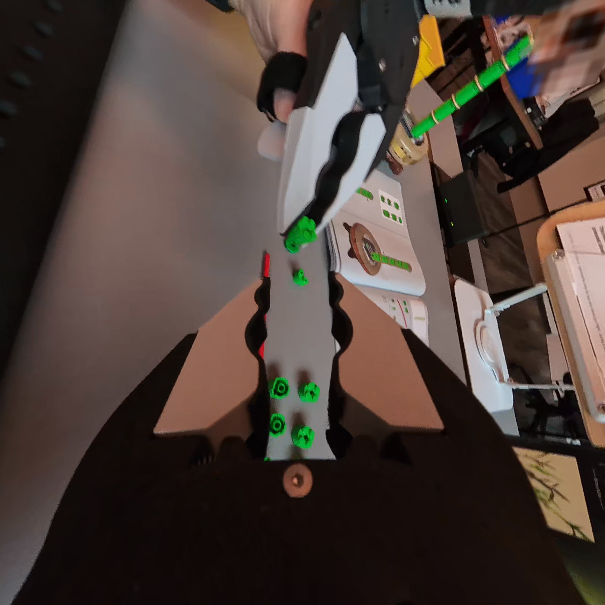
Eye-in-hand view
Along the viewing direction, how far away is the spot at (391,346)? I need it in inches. 3.5 in
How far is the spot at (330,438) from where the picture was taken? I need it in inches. 9.1 in
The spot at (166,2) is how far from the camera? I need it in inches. 9.3 in
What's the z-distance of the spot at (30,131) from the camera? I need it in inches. 5.4 in
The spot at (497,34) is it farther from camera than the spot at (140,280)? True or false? True
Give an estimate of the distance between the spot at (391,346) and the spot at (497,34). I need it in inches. 113.1 in
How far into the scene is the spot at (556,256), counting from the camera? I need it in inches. 13.4 in
